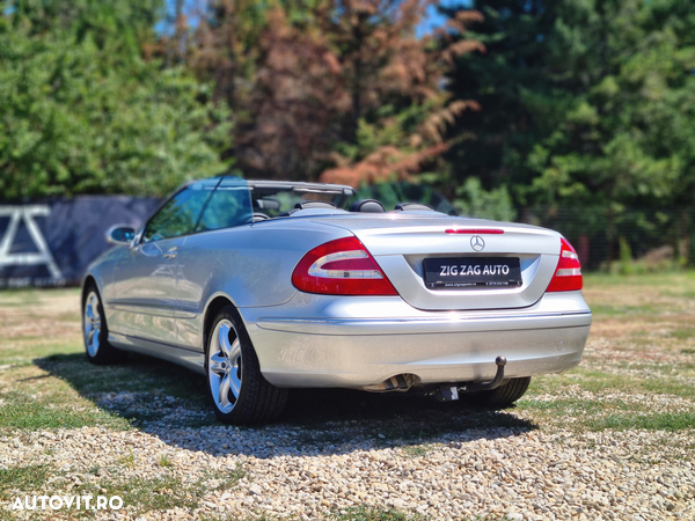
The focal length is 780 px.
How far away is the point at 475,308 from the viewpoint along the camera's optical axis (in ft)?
13.8

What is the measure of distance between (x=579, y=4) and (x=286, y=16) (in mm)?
13336

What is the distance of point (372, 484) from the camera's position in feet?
11.7

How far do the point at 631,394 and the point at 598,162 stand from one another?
808 inches

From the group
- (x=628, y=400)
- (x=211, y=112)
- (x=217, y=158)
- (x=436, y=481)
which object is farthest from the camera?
(x=211, y=112)

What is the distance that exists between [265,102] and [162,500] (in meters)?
27.4

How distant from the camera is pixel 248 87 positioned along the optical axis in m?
31.8

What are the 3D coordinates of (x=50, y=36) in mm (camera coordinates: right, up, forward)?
(-9366, 7065, 24719)

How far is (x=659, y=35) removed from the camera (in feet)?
86.3

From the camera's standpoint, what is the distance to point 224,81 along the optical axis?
32.6m

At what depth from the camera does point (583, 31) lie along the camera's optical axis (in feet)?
85.8

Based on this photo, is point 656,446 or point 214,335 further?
point 214,335

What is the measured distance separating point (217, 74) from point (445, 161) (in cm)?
1024

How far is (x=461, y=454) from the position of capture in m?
4.01

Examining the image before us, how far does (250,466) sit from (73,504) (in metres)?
0.86

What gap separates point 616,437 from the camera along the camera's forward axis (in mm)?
4316

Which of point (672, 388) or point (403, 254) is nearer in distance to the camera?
point (403, 254)

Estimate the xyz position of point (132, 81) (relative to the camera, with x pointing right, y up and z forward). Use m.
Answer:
(-8.21, 6.84, 29.97)

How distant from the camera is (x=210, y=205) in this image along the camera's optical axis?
5.68 m

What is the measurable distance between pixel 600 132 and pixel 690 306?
14.6 meters

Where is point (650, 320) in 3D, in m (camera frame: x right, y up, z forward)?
(4.03, -0.79, 10.44)

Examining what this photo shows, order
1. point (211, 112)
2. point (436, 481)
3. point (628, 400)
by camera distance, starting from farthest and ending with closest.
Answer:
point (211, 112) > point (628, 400) > point (436, 481)

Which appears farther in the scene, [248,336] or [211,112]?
[211,112]
